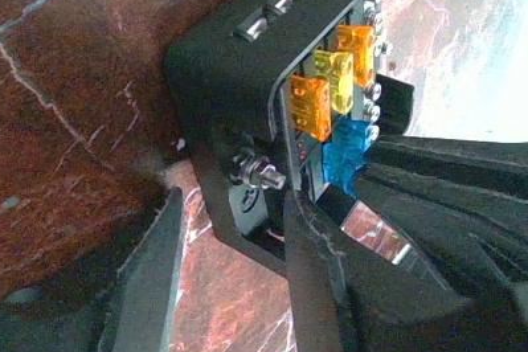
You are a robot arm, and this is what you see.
How much do the fingers need to go left or right to get in line with the blue fuse at (342, 155)?
=> Right: 4.0 centimeters
Along the direction of approach, how far does the blue fuse at (342, 155) lie ahead of the tips?
=> ~1.7 centimeters
